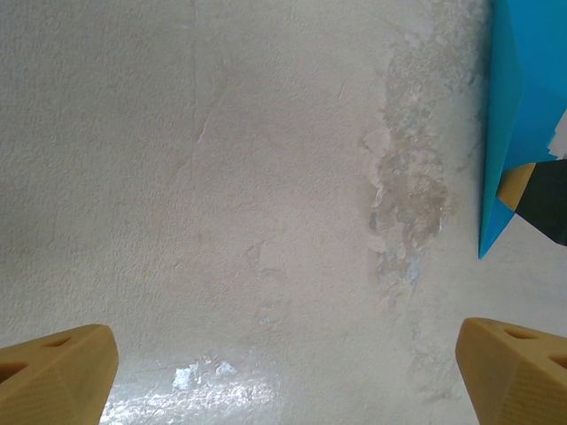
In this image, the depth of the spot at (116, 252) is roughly 132 mm.
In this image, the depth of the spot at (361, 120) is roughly 201 mm.
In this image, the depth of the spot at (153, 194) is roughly 139 mm.
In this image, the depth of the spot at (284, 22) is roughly 169 mm.
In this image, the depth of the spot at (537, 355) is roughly 69 mm.
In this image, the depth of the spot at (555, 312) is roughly 378 mm.
